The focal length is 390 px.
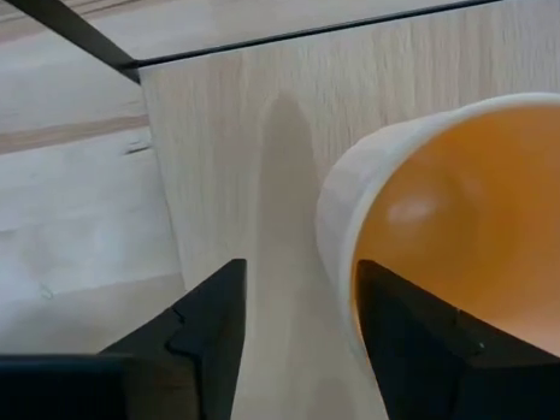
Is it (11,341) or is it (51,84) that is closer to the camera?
(51,84)

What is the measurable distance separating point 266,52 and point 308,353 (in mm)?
150

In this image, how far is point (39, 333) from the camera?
0.25 metres

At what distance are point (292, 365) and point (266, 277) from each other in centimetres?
5.0

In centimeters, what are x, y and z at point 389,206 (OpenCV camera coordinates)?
(4.8, -0.2, 17.1)

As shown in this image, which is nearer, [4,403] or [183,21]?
[4,403]

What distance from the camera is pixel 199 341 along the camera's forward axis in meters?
0.06

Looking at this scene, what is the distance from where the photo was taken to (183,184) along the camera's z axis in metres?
0.18

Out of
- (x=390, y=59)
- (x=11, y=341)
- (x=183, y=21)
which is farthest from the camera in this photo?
(x=11, y=341)

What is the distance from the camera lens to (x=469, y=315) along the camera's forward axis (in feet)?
0.24

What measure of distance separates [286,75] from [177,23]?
0.09 meters

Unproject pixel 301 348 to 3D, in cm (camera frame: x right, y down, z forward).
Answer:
(1.1, 7.2, 20.2)

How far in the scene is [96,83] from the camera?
8.77 inches

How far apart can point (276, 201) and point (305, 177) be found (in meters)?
0.02

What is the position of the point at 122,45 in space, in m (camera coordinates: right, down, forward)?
(-0.089, -0.094, 0.218)

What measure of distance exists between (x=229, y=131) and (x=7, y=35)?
15.4 centimetres

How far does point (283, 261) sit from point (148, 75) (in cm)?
10.8

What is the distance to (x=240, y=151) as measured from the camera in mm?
183

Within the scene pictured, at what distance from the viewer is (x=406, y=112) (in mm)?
184

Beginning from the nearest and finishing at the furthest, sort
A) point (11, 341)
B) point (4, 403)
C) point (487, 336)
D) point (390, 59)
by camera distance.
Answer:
point (4, 403), point (487, 336), point (390, 59), point (11, 341)

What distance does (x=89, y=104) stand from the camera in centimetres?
22.5

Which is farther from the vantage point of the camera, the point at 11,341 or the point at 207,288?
the point at 11,341

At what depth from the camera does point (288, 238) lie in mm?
190
